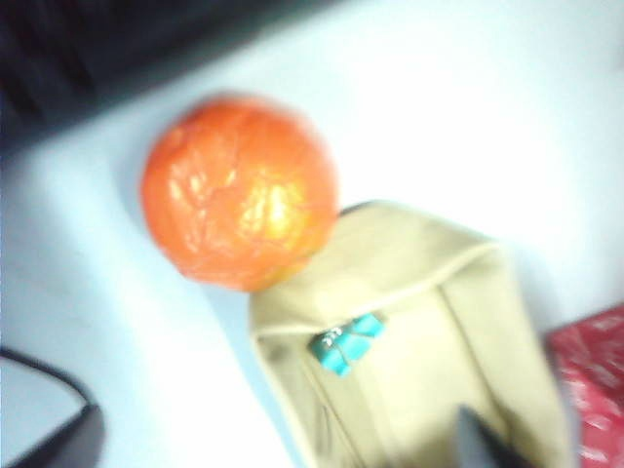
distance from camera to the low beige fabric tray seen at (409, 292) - 19.0 cm
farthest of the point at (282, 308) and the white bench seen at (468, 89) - the white bench seen at (468, 89)
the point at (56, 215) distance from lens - 20.0 cm
